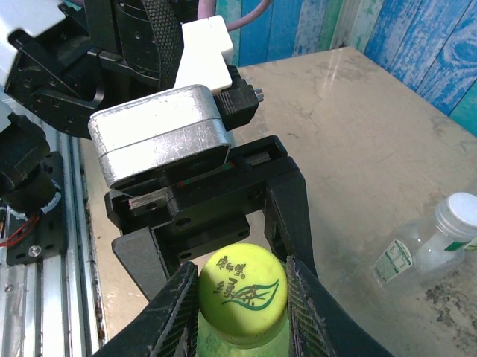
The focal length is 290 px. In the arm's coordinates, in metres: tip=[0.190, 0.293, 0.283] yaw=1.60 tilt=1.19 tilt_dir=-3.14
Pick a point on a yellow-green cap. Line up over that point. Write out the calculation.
Yellow-green cap: pixel (242, 279)
Spot straight below the gripper: (243, 276)
Offset right in the picture ≈ -0.001 m
Offset up in the picture ≈ -0.003 m
Picture right, in the arm's axes = (cos(yaw), sin(yaw)) = (cos(1.60), sin(1.60)) = (-0.029, 1.000)
Picture up, in the arm's axes = (-sin(yaw), cos(yaw)) = (-1.000, -0.029)
Move = offset right · picture right + offset up · picture up = -0.001 · (-0.029, 1.000) + (-0.003) · (-1.000, -0.029) = (0.003, -0.001) m
Target = tip + move = (0.190, 0.293) + (0.003, -0.001) = (0.193, 0.292) m
Length of the move = √(0.003² + (-0.001)²) = 0.003 m
Already lined up (within 0.02 m)? 0.003 < 0.02, so yes
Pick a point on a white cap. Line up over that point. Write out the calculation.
White cap: pixel (456, 213)
Spot straight below the gripper: (243, 276)
Offset right in the picture ≈ 0.196 m
Offset up in the picture ≈ 0.106 m
Picture right, in the arm's axes = (cos(yaw), sin(yaw)) = (cos(1.60), sin(1.60)) = (-0.029, 1.000)
Picture up, in the arm's axes = (-sin(yaw), cos(yaw)) = (-1.000, -0.029)
Move = offset right · picture right + offset up · picture up = 0.196 · (-0.029, 1.000) + 0.106 · (-1.000, -0.029) = (-0.112, 0.193) m
Target = tip + move = (0.190, 0.293) + (-0.112, 0.193) = (0.078, 0.486) m
Length of the move = √((-0.112)² + 0.193²) = 0.223 m
Already lined up (within 0.02 m)? 0.223 ≥ 0.02, so no
